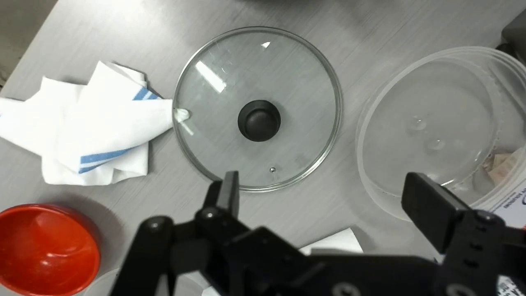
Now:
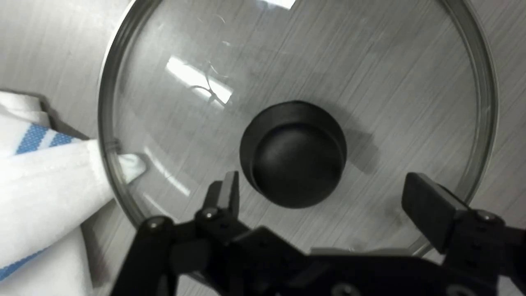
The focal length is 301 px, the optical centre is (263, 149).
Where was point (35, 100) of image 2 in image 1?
[143, 75]
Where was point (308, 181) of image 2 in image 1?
[264, 132]
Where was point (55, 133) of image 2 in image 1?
[151, 93]
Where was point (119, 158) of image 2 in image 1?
[178, 110]
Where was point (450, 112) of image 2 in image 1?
[325, 116]
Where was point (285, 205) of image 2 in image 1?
[253, 140]
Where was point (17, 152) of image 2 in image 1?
[134, 99]
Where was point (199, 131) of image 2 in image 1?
[217, 104]
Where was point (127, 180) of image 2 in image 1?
[179, 120]
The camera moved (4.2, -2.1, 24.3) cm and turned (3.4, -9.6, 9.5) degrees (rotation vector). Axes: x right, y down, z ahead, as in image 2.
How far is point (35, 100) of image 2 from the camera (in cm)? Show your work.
Same point in image 1: (143, 75)
Lens distortion: small
With the camera's turn undone = (143, 75) rotated by (-3.4, 9.6, -9.5) degrees = (191, 112)
Parallax in x = 191 - 35 = 156 px
Pixels from centre = 191 - 263 = -72 px
Depth = (focal length × move right - pixels from centre × move ahead) / parallax = (301 × 4.2 - (-72) × 24.3) / 156 = (1264.2 - (-1749.6)) / 156 = 3013.8 / 156 = 19.3 cm
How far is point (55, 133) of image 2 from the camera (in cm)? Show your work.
Same point in image 1: (151, 93)
Lens distortion: small
With the camera's turn undone = (151, 93) rotated by (-3.4, 9.6, -9.5) degrees = (200, 128)
Parallax in x = 200 - 55 = 145 px
Pixels from centre = 200 - 263 = -63 px
Depth = (focal length × move right - pixels from centre × move ahead) / parallax = (301 × 4.2 - (-63) × 24.3) / 145 = (1264.2 - (-1530.9)) / 145 = 2795.1 / 145 = 19.3 cm
